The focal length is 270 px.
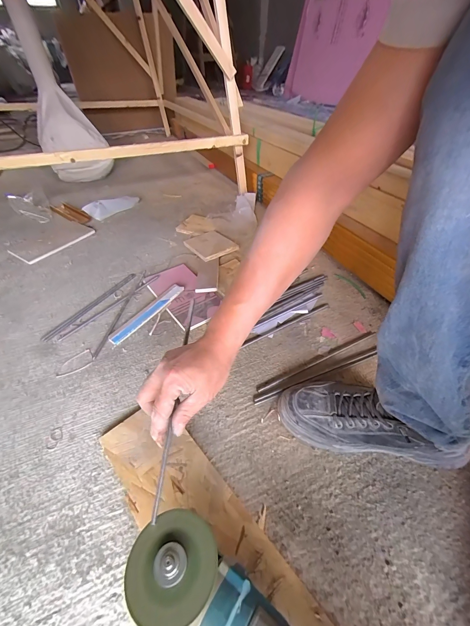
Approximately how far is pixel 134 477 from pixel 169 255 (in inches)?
23.26

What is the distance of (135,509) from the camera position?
13.68 inches

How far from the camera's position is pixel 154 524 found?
0.27m

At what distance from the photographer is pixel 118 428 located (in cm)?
42.1

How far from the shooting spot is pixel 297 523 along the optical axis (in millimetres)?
347

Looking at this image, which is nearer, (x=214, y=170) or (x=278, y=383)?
(x=278, y=383)

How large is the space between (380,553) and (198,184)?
1.29m

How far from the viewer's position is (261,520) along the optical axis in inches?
13.72

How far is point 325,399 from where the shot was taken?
0.42 meters

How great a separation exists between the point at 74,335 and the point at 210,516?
0.44m

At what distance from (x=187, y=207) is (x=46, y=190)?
2.629ft

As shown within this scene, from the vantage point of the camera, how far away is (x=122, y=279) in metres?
0.73

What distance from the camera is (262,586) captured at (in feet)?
0.98

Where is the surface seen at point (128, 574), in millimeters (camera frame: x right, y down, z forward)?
(-97, 238, 247)

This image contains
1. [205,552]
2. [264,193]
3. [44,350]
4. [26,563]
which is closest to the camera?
[205,552]

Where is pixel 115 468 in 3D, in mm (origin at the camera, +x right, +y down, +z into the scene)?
(-169, 221, 386)

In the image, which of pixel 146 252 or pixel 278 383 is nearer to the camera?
pixel 278 383

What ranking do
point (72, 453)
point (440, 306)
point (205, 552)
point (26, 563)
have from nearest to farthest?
point (440, 306), point (205, 552), point (26, 563), point (72, 453)

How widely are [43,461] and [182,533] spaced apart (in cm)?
27.0

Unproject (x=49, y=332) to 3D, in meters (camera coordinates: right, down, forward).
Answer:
(-0.403, 0.043, 0.590)

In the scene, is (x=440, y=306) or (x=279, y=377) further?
(x=279, y=377)

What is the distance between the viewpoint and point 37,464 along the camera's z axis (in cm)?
40.0

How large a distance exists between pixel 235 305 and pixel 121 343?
34.1 cm
